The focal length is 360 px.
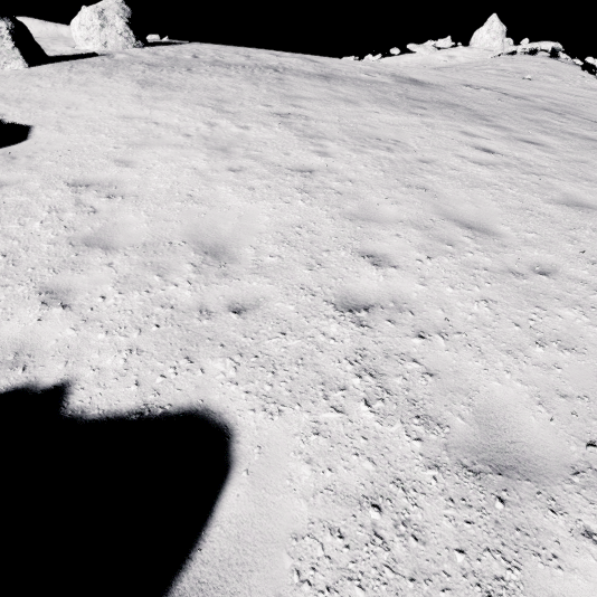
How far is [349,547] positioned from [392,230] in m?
4.45

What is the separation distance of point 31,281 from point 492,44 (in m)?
43.4

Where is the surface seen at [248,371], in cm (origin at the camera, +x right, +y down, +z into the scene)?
(-50, 75, 362)

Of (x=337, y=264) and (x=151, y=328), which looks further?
(x=337, y=264)

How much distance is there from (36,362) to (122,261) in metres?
1.80

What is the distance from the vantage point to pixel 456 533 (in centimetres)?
244

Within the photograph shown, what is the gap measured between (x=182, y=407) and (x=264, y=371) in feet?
2.70

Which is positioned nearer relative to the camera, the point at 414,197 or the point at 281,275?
the point at 281,275

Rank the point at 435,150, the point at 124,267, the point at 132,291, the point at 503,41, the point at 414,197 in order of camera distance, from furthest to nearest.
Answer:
the point at 503,41 → the point at 435,150 → the point at 414,197 → the point at 124,267 → the point at 132,291

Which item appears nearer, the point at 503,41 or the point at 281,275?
the point at 281,275

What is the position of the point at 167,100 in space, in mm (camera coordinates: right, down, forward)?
(-3983, -6042, 11611)

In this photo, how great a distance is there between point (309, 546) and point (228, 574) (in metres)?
0.56

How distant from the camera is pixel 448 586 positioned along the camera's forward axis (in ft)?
7.25

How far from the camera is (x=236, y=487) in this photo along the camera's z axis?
2.76 meters

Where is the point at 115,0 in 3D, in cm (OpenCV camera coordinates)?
(-920, -1506, 1971)

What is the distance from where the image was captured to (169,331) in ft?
13.4

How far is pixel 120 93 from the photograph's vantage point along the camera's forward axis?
1215 centimetres

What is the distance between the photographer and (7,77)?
45.7 feet

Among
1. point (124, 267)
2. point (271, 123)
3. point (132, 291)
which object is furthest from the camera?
point (271, 123)

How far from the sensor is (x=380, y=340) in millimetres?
3884

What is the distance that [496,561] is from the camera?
7.53 ft

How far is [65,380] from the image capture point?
142 inches

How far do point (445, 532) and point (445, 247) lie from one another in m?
3.93
